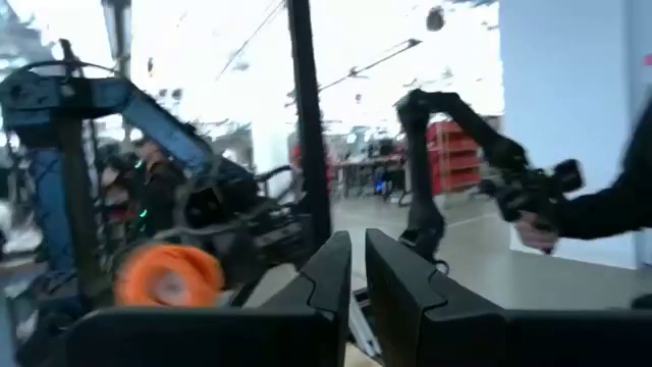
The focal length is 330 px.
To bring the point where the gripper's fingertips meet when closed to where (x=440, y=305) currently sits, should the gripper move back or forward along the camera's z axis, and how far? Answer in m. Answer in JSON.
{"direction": "back", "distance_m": 0.051}

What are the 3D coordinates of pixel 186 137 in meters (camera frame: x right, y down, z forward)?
(-0.173, -0.060, 0.404)

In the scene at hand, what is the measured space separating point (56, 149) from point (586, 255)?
3.385 m

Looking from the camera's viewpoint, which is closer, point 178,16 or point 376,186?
point 178,16

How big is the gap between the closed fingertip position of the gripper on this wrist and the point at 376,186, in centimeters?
548.1

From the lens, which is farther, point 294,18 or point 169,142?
point 294,18

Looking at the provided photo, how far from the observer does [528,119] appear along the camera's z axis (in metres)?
2.594

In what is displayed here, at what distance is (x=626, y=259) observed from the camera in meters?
2.450

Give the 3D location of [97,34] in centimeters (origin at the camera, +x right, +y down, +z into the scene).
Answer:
(-222.4, -146.3, 314.4)

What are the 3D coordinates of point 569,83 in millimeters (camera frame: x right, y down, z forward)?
(1731, -737, 2336)

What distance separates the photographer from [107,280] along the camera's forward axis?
0.407 meters

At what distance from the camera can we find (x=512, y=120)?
8.841 ft

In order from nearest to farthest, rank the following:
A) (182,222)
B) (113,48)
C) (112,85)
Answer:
(182,222), (112,85), (113,48)

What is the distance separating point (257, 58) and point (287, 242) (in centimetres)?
408.2

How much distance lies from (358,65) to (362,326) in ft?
14.376

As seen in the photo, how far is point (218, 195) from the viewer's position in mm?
352

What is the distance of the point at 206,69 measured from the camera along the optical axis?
3.868 meters

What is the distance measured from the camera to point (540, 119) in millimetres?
2522

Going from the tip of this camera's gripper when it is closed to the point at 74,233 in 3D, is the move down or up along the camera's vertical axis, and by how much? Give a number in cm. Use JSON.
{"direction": "down", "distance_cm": 3.7}

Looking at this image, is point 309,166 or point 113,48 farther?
point 113,48

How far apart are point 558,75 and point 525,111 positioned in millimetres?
328

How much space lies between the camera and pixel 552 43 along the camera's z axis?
7.886ft

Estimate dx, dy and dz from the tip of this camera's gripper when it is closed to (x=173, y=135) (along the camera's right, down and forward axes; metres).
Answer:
(-0.199, -0.081, 0.292)

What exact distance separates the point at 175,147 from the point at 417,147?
466 mm

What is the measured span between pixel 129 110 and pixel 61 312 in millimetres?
247

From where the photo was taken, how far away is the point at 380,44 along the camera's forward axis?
433.9 centimetres

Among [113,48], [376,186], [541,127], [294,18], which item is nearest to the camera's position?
[294,18]
